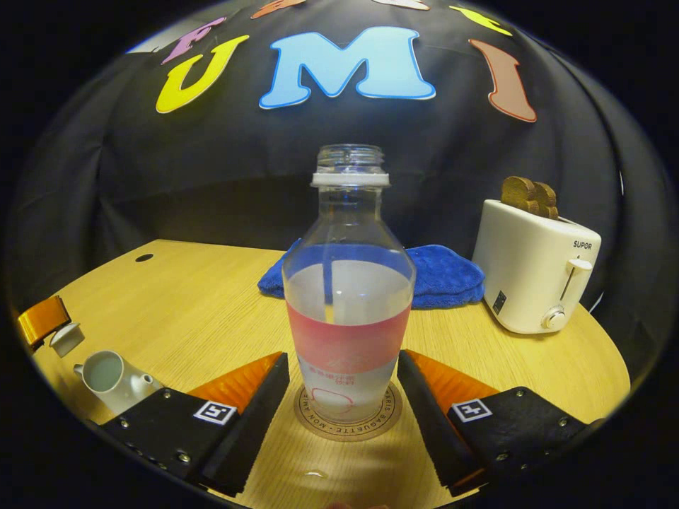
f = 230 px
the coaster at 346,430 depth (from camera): 11.6 cm
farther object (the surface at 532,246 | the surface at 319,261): the surface at 532,246
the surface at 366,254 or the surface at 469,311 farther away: the surface at 469,311
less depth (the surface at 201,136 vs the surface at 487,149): the surface at 487,149
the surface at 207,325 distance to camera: 24.4 cm
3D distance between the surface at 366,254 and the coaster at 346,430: 14.8 cm
